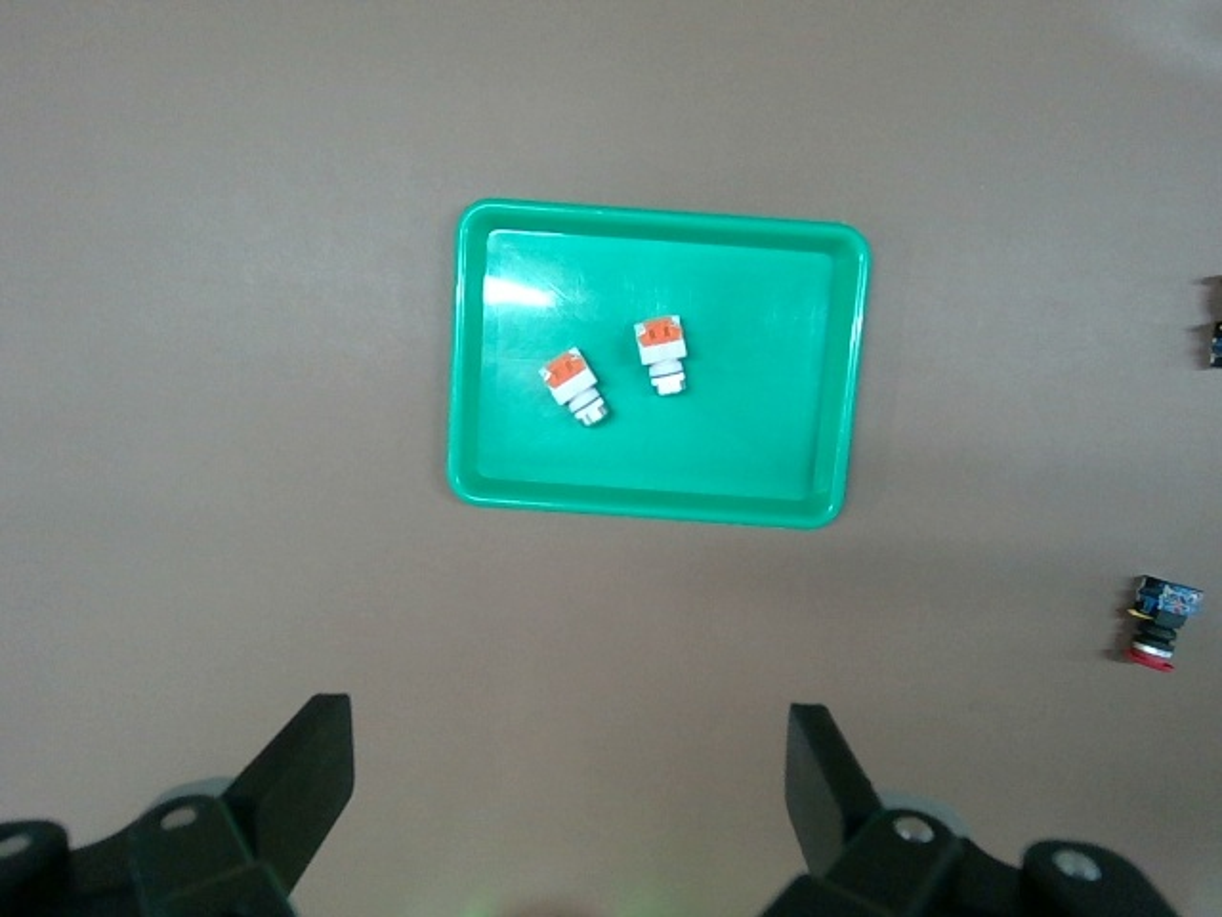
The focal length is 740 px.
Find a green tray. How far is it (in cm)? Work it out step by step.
Position in the image: (749, 447)
Edges: (452, 349), (854, 378)
Apparent size = √((854 − 452)² + (378 − 349)²) = 403 px
Actual size ≈ 33.8 cm
Depth = focal length × actual size ÷ apparent size = 740 × 33.8 ÷ 403 = 62.1 cm
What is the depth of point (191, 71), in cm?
60.5
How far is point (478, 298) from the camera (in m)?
0.626
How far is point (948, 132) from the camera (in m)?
0.611
